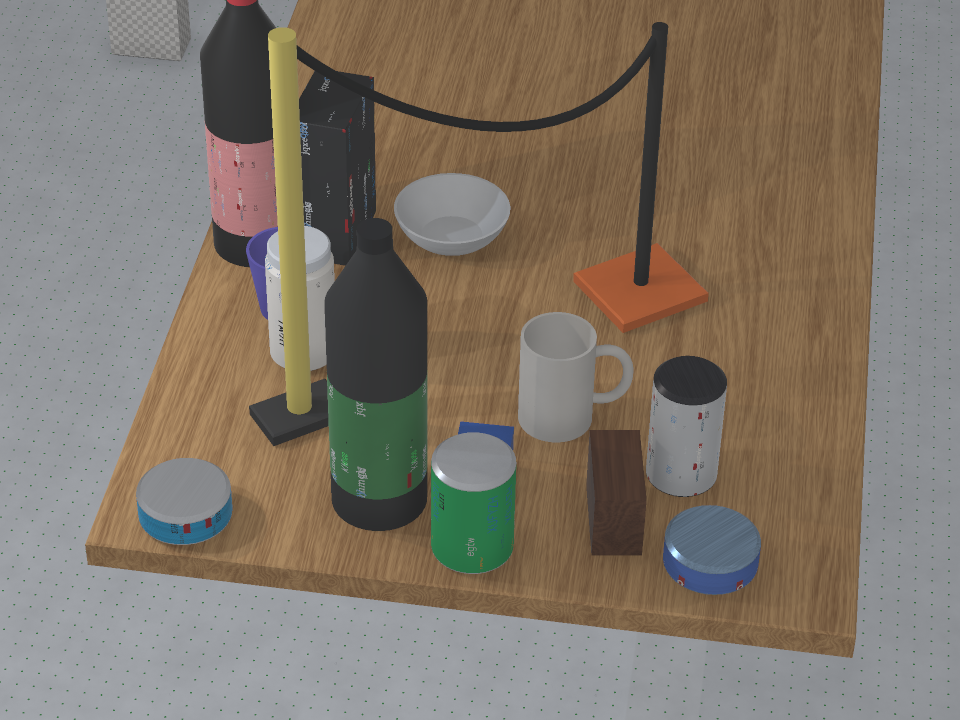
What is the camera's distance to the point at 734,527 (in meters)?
2.120

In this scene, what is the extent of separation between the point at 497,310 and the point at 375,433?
35.5 cm

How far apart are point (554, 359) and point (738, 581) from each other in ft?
0.877

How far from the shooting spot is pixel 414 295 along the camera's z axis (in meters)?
2.022

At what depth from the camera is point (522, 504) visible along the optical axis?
2.188 metres

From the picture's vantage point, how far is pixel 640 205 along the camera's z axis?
234.6cm

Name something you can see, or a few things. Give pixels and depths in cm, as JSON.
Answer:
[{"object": "bottle", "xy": [377, 385], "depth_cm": 204.5}, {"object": "can", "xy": [184, 501], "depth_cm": 213.5}]

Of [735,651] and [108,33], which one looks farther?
[108,33]

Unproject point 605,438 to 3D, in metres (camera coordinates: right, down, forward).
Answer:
(0.113, 0.071, 2.155)

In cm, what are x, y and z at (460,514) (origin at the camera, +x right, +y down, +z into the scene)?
(-1.7, 13.4, 206.9)

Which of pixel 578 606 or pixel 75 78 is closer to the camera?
pixel 578 606

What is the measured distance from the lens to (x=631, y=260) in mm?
2439

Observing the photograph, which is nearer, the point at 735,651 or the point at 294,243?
the point at 294,243

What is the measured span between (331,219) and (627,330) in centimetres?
32.0

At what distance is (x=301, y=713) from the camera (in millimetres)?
2970

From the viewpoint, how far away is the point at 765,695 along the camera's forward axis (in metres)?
3.003

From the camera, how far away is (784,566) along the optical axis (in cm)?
213.3

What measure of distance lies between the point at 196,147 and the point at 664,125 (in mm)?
1397
